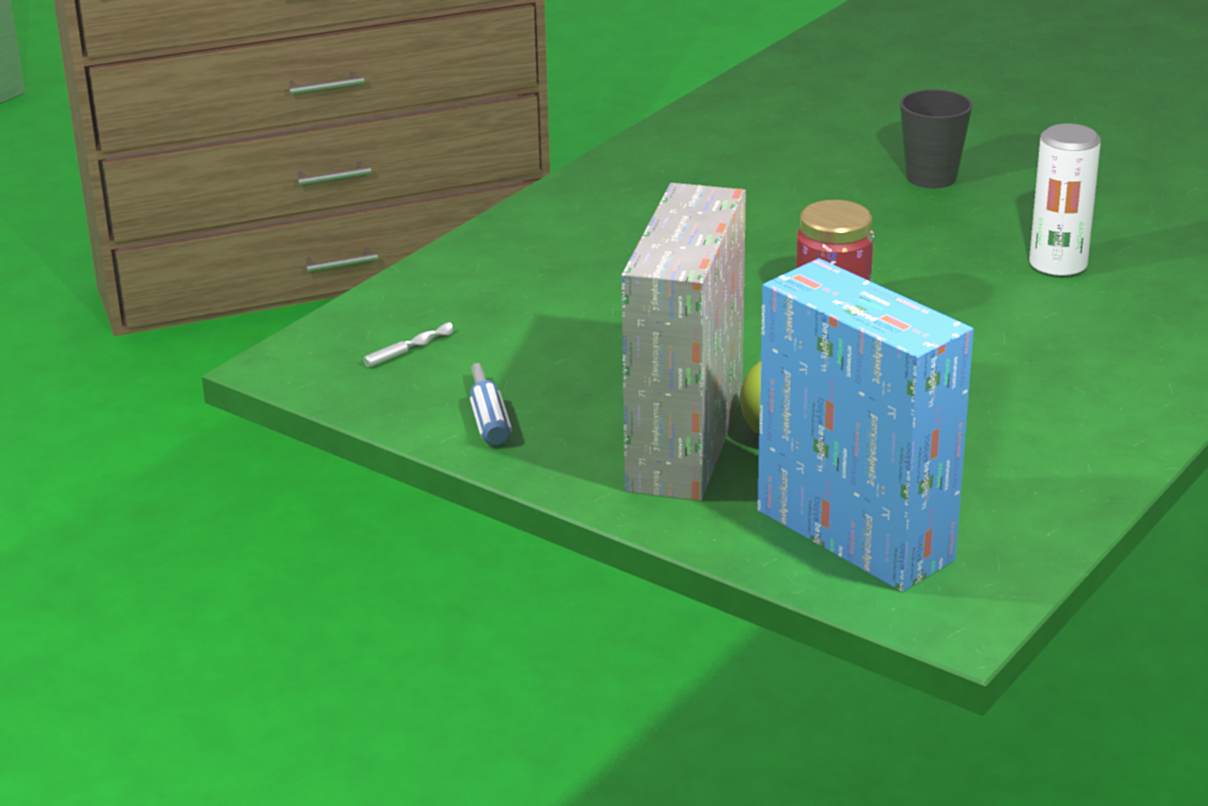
What depth does the camera see the screwdriver at (489, 410) at?
~6.0 ft
Estimate the distance that separates the cup at (933, 136) and pixel (845, 480).
~2.1 ft
distance from camera to the cup at (933, 136)?
~7.2 ft
Does pixel (736, 260) appear deeper in the image than pixel (92, 296)? Write 1 for yes and 0 for no.
0
